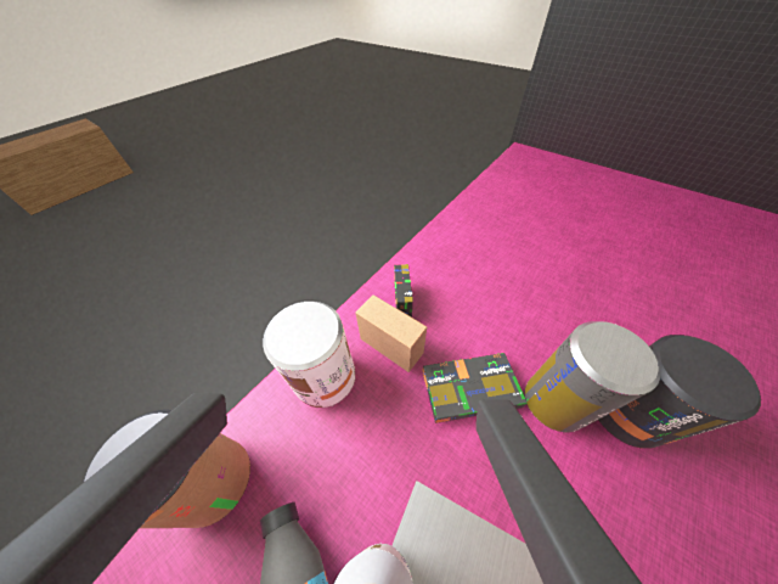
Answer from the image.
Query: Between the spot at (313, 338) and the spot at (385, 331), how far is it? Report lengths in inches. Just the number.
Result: 3.4
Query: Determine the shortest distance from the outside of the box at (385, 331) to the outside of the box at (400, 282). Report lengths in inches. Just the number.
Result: 0.7
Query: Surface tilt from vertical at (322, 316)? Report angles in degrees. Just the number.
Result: 90
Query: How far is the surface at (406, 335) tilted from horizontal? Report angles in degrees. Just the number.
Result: 1
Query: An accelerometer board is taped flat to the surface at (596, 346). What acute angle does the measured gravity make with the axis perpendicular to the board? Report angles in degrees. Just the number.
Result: 0
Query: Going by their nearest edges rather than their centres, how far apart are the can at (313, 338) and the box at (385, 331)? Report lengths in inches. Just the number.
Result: 1.1
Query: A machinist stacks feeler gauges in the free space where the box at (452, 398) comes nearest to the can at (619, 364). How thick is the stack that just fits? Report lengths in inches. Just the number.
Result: 0.2
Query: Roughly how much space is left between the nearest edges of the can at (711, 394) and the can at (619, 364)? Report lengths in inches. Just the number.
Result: 0.2
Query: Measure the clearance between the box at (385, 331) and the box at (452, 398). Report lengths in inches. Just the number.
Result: 0.5
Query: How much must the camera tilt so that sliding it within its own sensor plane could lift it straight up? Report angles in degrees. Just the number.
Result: 51
